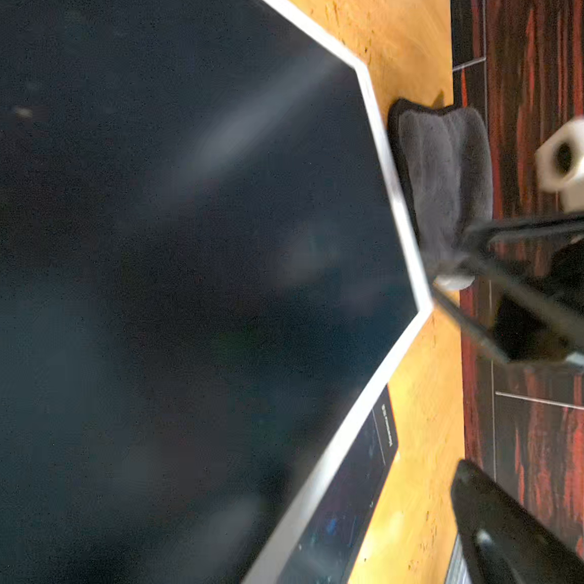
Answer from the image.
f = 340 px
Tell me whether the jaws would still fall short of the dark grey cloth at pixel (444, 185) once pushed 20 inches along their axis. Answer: No
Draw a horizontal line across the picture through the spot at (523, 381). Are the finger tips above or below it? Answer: Below
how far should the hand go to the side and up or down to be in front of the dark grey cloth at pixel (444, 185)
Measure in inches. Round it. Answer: Right: 6 inches, up: 1 inch
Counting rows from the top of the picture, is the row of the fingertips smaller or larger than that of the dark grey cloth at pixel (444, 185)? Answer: Larger
